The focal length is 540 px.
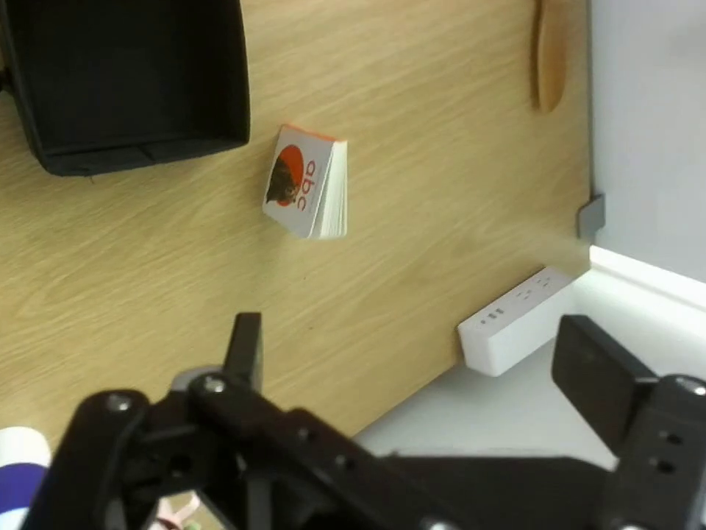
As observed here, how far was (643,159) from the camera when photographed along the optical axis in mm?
769

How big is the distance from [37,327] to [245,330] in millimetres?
427

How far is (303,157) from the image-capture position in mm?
502

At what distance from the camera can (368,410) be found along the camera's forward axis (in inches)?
30.30

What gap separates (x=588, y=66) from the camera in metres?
0.74

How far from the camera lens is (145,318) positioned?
0.53 m

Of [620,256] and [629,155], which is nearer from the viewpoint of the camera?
[629,155]

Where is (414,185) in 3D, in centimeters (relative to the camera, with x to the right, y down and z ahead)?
(7.2, -9.5, 65.2)

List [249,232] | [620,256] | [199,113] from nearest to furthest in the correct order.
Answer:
[199,113]
[249,232]
[620,256]

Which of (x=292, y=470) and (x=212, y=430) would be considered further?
(x=212, y=430)

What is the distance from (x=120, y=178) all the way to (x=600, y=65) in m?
0.62

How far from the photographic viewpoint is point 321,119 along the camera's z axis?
1.813 feet

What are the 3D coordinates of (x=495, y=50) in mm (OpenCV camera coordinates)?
(164, -249, 643)

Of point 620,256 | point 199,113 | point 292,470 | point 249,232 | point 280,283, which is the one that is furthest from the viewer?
point 620,256

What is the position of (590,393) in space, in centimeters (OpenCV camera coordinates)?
(6.2, 3.4, 14.7)

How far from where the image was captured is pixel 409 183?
648 millimetres

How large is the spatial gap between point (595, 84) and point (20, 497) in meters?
0.81

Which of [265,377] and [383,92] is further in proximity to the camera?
[265,377]

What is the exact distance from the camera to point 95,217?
46.8cm

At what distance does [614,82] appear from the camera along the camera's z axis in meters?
0.74

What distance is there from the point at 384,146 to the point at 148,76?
0.27m

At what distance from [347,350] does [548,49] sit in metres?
0.45

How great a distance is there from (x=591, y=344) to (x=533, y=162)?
65.2cm
